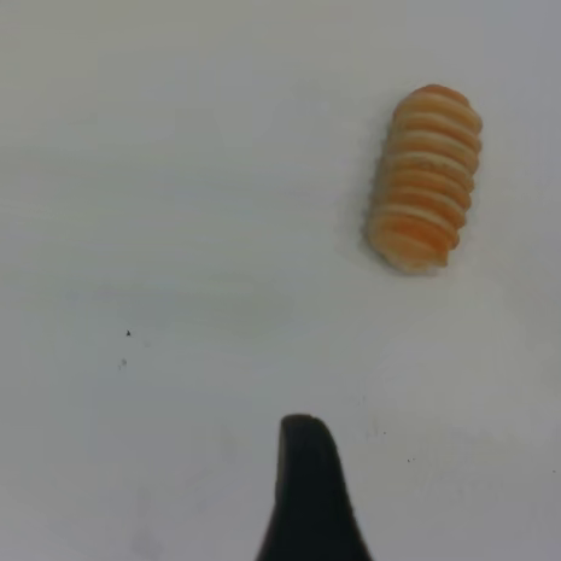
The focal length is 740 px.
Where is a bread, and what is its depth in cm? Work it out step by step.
Position in the image: (425, 183)
Opposite edges: (379, 169), (472, 189)
Apparent span = sqrt((472 - 379)**2 + (189 - 169)**2) = 95 px
Real span ~ 6.3 cm
Distance = focal length * real span / apparent span = 740 * 6.3 / 95 = 49.1 cm
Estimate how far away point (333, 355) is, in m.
0.485
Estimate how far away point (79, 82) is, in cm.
58.5
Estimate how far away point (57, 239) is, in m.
0.525
